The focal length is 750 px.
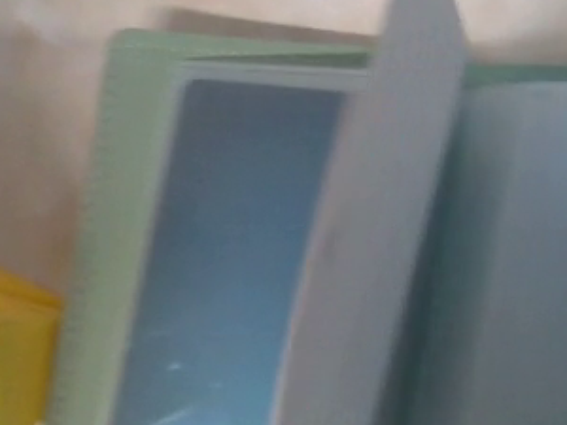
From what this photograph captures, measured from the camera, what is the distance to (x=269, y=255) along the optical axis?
0.132 metres

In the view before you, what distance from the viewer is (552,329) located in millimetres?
110

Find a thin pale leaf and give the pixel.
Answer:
(371, 252)

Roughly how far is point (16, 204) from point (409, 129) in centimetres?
11.7

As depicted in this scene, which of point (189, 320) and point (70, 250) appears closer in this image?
point (189, 320)

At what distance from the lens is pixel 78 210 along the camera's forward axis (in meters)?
0.179

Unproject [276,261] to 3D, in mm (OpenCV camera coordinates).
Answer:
(-1, 9, 131)

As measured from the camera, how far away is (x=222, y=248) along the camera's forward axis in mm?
138

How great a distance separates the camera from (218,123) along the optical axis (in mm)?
143

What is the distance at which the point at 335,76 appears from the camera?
13.3 centimetres

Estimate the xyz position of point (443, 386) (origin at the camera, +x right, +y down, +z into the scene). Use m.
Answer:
(0.026, 0.028, 0.118)

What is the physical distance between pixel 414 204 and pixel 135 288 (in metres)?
0.061

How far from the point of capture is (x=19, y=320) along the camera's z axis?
14.4cm

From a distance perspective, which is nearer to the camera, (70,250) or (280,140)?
(280,140)

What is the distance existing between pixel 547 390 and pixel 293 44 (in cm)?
8.2

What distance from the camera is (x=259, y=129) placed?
13.8 cm

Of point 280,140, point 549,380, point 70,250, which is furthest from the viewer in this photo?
point 70,250

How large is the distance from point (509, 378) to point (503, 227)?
0.077ft
